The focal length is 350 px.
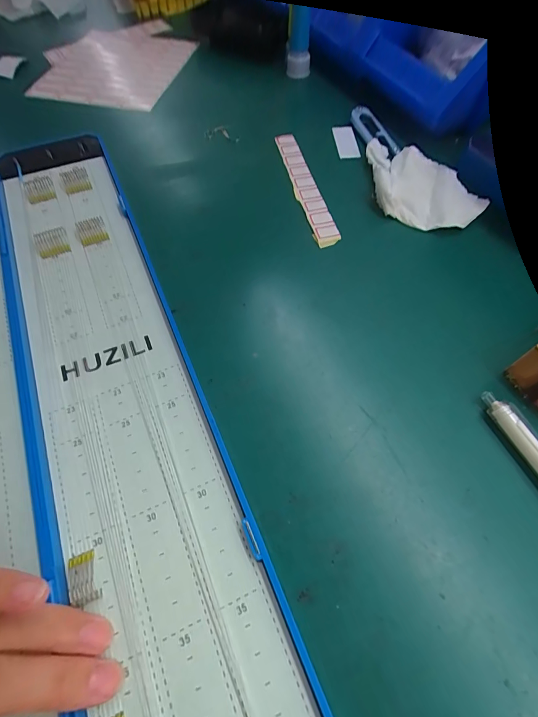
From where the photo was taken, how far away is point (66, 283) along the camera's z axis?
241 mm

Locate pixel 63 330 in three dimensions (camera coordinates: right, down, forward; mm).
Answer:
(-128, -18, 222)

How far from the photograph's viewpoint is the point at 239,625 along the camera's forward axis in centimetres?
14.9

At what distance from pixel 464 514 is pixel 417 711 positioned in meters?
0.081

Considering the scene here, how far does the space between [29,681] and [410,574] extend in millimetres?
154

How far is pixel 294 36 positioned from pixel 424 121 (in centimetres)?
15.9

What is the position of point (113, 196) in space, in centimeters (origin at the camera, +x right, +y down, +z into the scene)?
(-12.7, -13.2, 29.0)

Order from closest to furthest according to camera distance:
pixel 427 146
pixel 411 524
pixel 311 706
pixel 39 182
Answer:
pixel 311 706 → pixel 411 524 → pixel 39 182 → pixel 427 146

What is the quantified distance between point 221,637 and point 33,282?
0.783ft

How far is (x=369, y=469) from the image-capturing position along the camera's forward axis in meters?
0.185

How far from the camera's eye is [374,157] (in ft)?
0.947

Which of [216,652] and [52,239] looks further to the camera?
[52,239]

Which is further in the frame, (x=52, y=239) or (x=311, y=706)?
(x=52, y=239)

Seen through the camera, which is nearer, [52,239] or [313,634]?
[313,634]

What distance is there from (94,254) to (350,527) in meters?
0.241

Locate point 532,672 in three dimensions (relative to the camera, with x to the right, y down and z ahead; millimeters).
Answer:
(109, 129, 146)

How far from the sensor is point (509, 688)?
14.4 centimetres

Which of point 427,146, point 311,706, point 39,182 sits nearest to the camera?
point 311,706

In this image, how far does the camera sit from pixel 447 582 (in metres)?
0.161

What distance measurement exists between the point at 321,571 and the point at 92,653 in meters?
0.099

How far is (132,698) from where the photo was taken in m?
0.139

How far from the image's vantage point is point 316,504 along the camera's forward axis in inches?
6.99

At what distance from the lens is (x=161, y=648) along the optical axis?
14.6 centimetres
